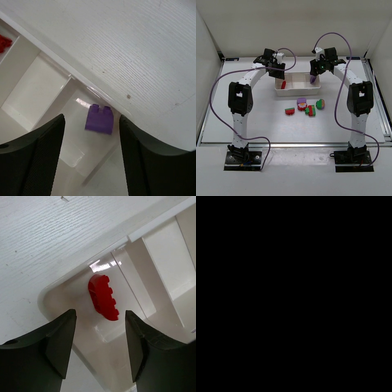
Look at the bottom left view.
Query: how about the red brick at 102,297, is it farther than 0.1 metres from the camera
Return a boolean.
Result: true
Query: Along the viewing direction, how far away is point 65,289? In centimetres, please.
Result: 22.3 centimetres
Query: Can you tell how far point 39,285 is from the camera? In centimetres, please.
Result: 22.0 centimetres
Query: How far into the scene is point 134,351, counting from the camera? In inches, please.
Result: 3.7 inches
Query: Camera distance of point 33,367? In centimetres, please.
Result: 6.6 centimetres
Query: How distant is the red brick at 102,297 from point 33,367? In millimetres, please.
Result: 140 millimetres
